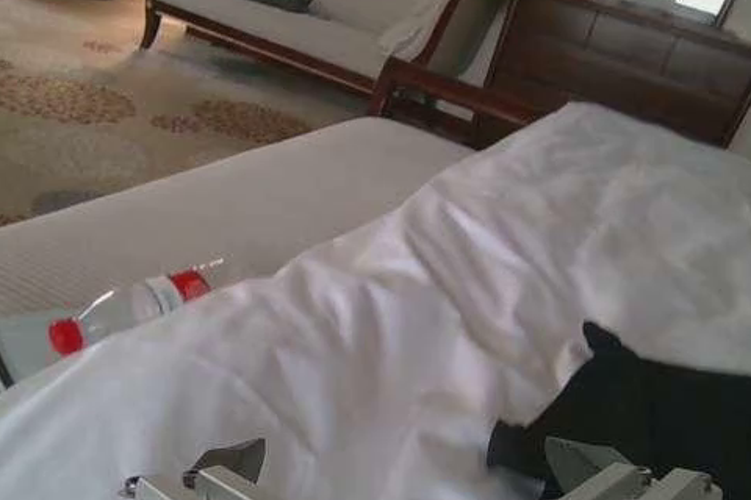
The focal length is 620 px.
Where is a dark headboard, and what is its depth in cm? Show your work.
Pixel: (574, 44)
Edge pixels: (502, 33), (748, 106)
Size in the image = √((748 − 502)² + (106 − 33)²) = 257 px
Physical size ≈ 110.2 cm
Depth = focal length × physical size / size in the image = 620 × 110.2 / 257 = 265.9 cm
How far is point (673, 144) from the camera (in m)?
1.34
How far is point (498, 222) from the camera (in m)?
0.65
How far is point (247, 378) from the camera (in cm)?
33.9
